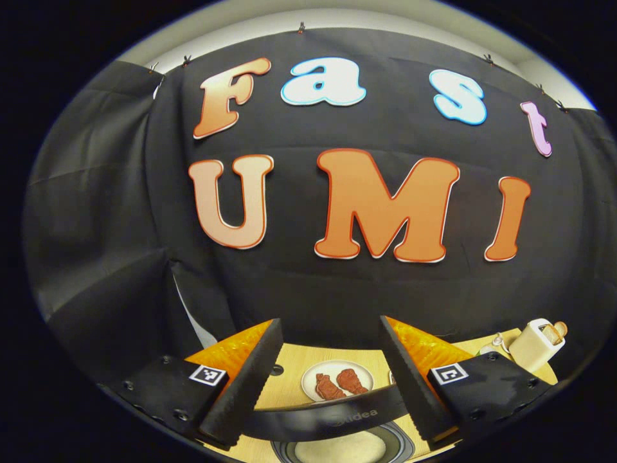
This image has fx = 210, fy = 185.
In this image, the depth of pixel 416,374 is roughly 6 centimeters.
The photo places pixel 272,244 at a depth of 60 centimeters.
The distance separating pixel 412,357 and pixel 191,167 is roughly 77 centimeters.
